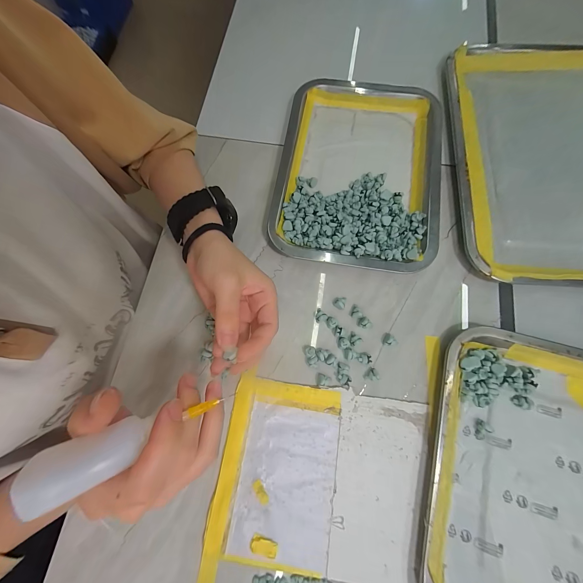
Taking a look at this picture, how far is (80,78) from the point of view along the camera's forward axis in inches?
8.05

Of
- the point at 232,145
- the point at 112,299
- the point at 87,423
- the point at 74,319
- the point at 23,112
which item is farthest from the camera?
the point at 232,145

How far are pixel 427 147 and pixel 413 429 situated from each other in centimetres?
34.1

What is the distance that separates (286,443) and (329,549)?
3.69 inches

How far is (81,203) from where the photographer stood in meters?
0.218

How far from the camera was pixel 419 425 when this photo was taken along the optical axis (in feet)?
0.836

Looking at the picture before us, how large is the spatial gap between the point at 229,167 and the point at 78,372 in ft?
0.974

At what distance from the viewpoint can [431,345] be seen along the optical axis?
0.916ft

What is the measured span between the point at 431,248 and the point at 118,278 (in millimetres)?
337

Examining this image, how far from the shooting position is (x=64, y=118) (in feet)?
0.618

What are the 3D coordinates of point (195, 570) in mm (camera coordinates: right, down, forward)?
(-85, 248, 227)

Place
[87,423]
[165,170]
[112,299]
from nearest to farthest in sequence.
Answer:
[87,423], [112,299], [165,170]

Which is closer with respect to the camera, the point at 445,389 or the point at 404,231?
the point at 445,389

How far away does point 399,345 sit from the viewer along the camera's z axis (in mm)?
279

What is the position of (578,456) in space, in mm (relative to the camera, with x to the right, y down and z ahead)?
(277, 160, 247)

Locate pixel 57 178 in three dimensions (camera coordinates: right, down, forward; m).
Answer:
(-0.178, -0.086, 0.194)

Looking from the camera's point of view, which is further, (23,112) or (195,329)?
(195,329)

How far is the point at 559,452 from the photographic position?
248mm

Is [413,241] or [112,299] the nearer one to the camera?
[112,299]

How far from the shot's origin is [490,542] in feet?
0.751

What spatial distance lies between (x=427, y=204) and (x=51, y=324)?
398 millimetres

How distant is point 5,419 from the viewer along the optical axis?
202mm

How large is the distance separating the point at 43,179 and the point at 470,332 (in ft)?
1.290
